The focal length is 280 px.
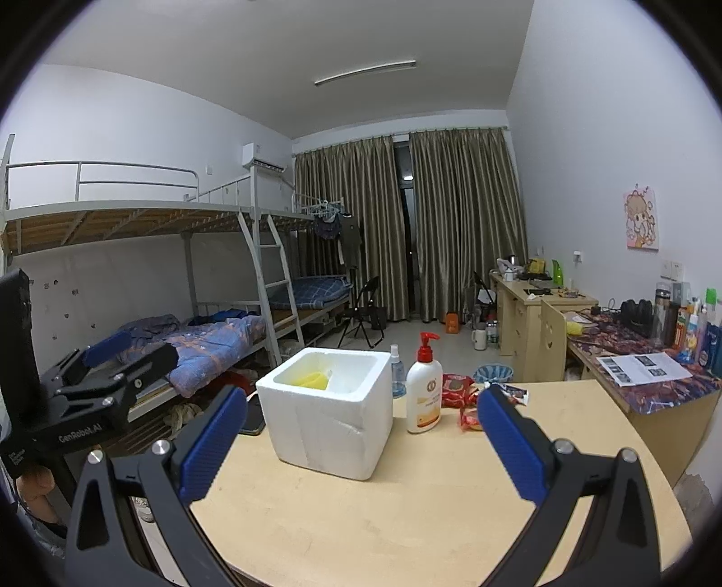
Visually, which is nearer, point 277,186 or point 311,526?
point 311,526

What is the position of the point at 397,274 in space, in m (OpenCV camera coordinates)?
(0.508, -0.459, 3.811)

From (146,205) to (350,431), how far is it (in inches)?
59.67

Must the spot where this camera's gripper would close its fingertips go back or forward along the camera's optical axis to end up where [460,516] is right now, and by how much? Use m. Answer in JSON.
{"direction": "forward", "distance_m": 0.149}

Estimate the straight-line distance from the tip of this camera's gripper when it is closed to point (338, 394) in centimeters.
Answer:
24.3

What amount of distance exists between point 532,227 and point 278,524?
140.08 inches

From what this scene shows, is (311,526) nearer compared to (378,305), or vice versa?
(311,526)

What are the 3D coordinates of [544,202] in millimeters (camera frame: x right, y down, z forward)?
(1880, -1080, 2236)

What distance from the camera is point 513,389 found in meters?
0.56

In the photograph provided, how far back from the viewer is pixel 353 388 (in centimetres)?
51.2

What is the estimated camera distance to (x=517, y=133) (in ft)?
8.51

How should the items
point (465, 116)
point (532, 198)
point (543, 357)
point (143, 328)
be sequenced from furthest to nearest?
1. point (465, 116)
2. point (532, 198)
3. point (143, 328)
4. point (543, 357)

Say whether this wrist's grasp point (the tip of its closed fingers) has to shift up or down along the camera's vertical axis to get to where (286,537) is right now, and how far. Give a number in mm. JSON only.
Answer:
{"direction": "down", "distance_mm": 266}

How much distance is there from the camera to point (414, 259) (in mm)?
3883

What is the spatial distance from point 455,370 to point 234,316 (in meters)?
1.89

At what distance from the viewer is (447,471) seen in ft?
1.22

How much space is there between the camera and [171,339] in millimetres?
1385

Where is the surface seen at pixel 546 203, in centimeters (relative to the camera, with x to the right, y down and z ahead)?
(186.3, -104.8, 218.0)

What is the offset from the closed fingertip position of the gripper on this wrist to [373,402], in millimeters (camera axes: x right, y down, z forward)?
(17, 100, 255)

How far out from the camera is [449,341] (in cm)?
301.3

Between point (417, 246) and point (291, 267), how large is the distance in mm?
1880

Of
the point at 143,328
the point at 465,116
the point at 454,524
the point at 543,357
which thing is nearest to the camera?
the point at 454,524

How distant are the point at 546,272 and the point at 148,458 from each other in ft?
10.16

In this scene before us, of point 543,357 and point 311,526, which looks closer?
point 311,526

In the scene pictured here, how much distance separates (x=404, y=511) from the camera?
1.001 ft

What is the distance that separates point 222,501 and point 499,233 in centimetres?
380.2

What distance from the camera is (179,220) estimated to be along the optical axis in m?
1.69
